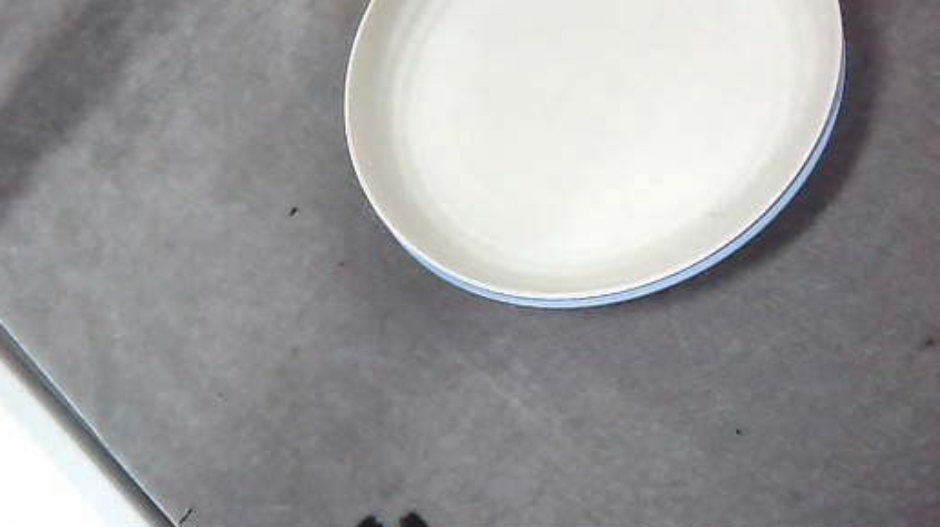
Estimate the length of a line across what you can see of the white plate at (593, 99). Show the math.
True size ≈ 20.2 cm
Edges: (346, 109), (837, 109)
Size in the image = 837 − 346 = 491 px
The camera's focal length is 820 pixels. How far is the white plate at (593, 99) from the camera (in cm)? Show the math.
Depth = focal length × true size / size in the image = 820 × 20.2 / 491 = 33.7 cm
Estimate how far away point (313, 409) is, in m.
0.375
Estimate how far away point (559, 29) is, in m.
0.377
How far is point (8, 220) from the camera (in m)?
0.480
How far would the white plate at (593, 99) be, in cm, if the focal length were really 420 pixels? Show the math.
Depth = focal length × true size / size in the image = 420 × 20.2 / 491 = 17.3 cm
